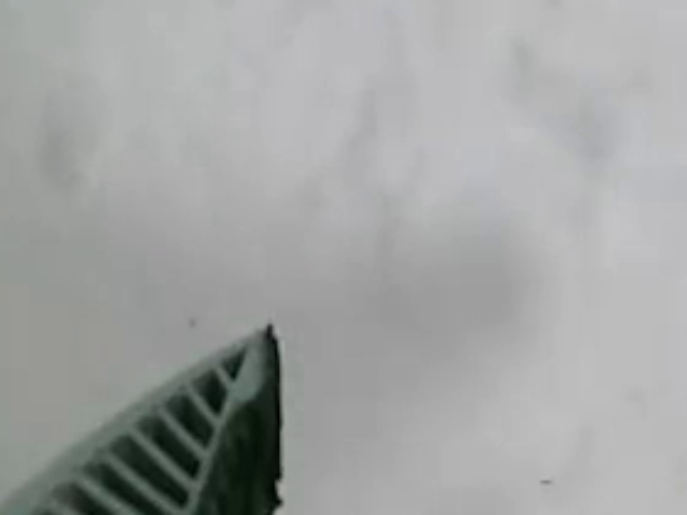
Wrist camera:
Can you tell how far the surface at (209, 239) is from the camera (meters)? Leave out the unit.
0.177
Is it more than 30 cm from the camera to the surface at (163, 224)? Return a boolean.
false
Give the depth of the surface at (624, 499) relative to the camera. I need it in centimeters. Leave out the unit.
16.2
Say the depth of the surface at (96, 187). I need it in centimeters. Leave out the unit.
18.2
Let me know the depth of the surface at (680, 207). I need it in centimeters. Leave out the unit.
16.3
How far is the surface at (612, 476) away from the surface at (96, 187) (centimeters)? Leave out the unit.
9.2
